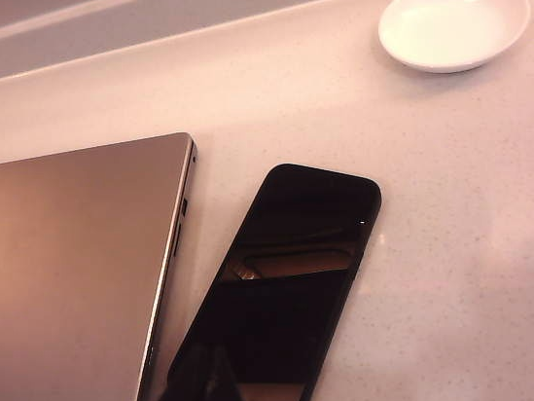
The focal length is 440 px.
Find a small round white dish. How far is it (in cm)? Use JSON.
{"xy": [453, 20], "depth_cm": 34.0}
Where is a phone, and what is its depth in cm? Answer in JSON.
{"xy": [276, 303], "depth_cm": 25.4}
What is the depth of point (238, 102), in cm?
37.9
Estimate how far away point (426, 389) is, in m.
0.217
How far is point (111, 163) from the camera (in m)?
0.355
